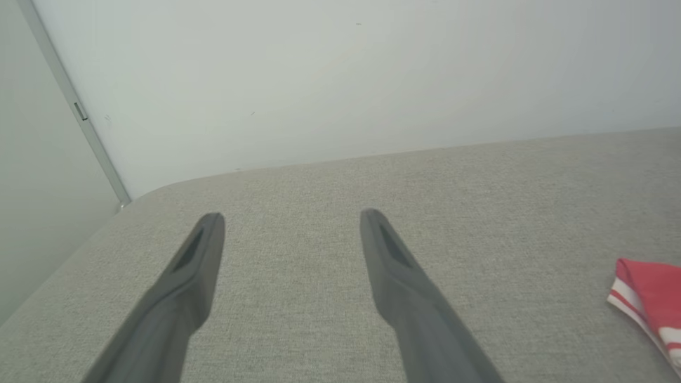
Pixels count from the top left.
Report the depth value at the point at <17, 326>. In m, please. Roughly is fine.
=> About 0.29 m from the camera.
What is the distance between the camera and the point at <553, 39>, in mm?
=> It's roughly 559 mm from the lens.
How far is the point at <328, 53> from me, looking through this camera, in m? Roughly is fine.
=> Close to 0.59 m.
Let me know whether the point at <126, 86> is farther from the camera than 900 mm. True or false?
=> False
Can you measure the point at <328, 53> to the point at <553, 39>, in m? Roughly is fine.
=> Roughly 0.35 m.
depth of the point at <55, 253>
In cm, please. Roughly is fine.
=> Looks like 58 cm.
